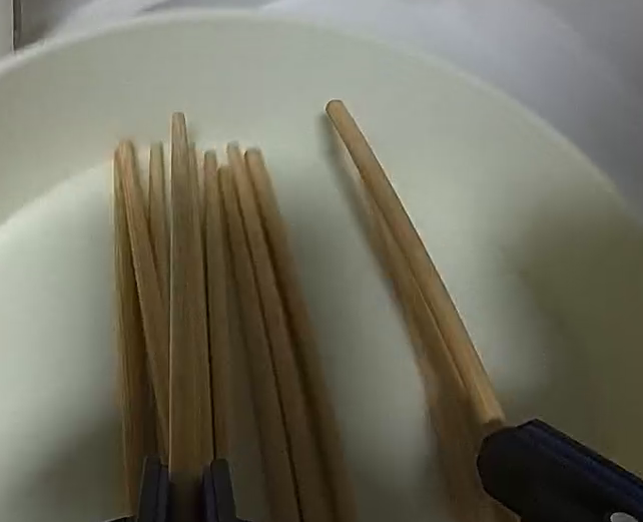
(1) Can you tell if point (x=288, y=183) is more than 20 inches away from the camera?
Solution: No
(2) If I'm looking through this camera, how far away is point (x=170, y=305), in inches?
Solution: 6.9
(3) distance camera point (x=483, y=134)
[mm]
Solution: 241
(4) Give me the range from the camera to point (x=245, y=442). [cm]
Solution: 17.7
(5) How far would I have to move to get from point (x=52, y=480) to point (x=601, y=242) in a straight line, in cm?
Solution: 21.8
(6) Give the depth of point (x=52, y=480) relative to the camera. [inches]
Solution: 6.0
